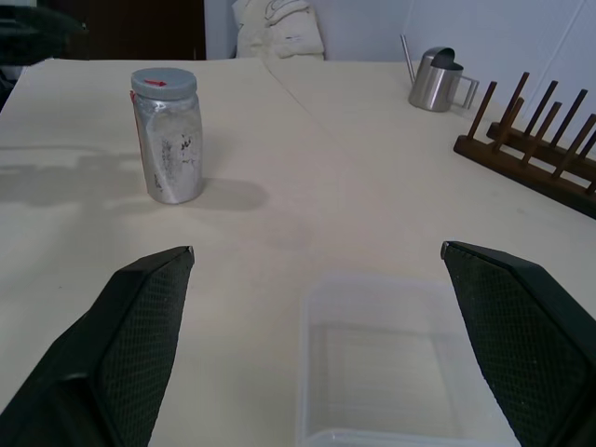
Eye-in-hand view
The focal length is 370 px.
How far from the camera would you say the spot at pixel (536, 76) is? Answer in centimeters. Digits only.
59.1
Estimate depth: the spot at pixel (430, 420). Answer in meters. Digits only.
0.207
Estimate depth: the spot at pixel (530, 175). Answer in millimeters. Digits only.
433
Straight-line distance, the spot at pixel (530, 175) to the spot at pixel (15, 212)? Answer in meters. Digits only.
0.531
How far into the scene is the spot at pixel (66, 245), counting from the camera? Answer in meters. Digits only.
0.281
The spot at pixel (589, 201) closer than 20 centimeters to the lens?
Nope.
